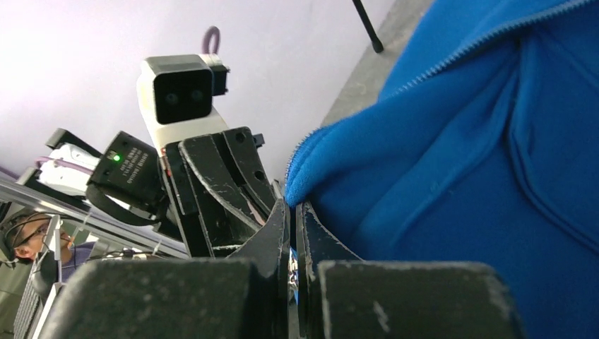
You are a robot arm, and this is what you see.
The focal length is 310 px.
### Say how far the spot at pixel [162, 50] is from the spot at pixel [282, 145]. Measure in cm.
34.7 cm.

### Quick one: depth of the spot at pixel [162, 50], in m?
0.671 m.

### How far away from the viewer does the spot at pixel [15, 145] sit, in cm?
67.5 cm.

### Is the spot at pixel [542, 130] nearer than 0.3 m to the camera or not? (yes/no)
Yes.

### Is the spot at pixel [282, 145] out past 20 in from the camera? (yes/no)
Yes.

